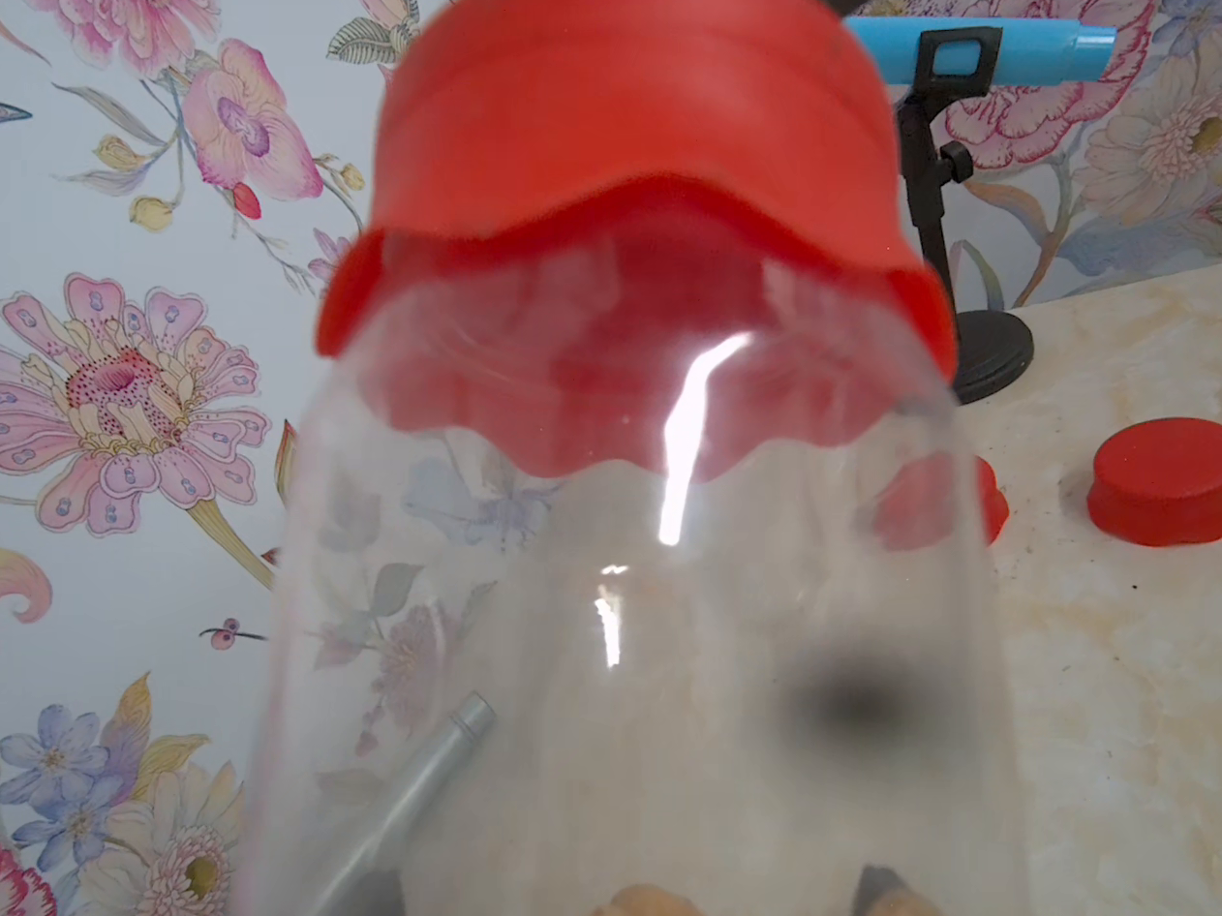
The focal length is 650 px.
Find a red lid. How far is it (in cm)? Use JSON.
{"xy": [1174, 492], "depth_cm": 33.5}
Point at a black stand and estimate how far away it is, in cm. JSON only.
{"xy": [992, 334], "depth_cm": 52.4}
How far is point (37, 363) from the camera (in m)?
0.354
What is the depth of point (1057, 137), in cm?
54.1
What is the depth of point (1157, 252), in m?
0.559
